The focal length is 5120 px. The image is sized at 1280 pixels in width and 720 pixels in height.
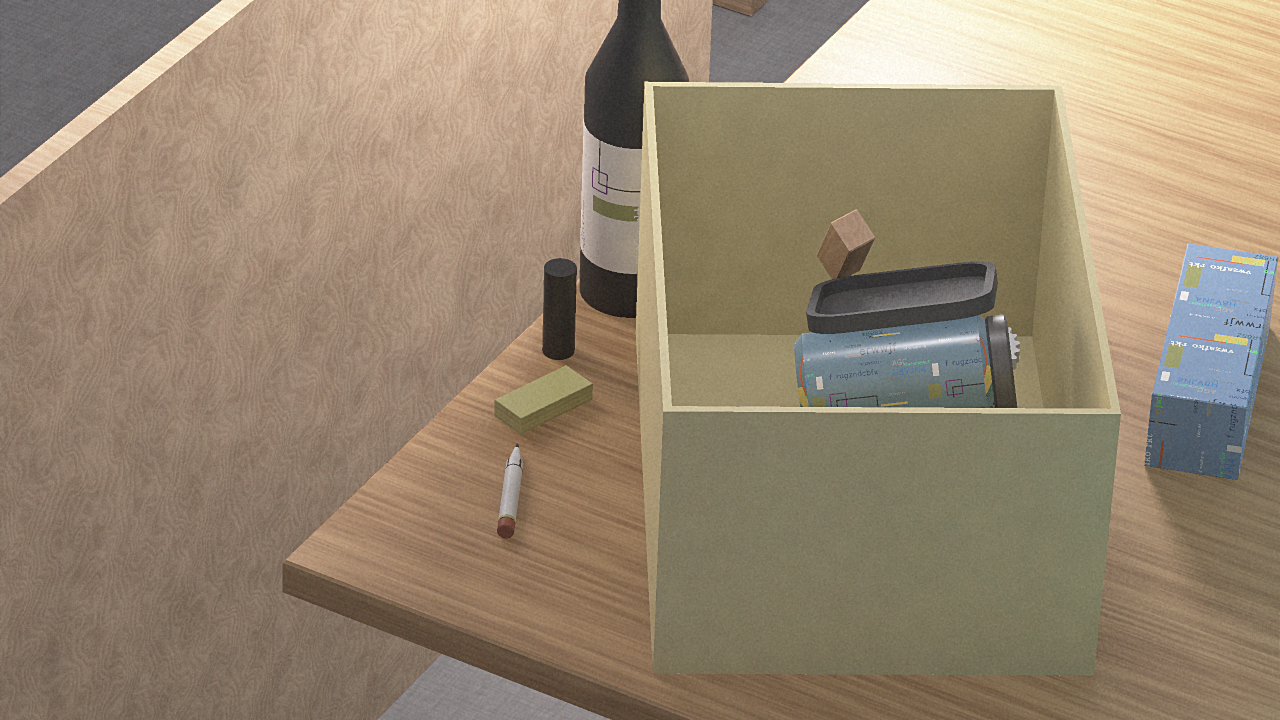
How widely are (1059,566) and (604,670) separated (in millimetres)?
316

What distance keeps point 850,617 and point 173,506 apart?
80.8cm

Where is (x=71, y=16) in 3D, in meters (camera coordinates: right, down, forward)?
(-0.609, -0.368, 5.476)

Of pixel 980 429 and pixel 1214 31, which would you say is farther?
pixel 1214 31

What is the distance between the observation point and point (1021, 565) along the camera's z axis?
11.222 ft

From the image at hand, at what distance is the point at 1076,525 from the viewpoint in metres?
3.402

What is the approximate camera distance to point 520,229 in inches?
176.24

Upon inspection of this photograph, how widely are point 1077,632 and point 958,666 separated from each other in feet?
0.276

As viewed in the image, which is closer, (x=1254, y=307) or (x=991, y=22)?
(x=1254, y=307)

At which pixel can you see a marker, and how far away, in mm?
(510, 494), 3604 mm

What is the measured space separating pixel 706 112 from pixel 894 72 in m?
0.453

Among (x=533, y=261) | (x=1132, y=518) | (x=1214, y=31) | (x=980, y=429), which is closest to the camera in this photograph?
(x=980, y=429)

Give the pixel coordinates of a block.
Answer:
(846, 245)

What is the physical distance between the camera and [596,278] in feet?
12.456

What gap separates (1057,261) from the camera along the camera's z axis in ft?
11.960

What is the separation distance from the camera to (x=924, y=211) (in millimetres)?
3728

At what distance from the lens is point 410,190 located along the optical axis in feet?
13.981

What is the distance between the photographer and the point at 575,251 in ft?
15.073

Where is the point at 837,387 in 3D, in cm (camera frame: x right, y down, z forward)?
(13.3, 1.9, 344.6)
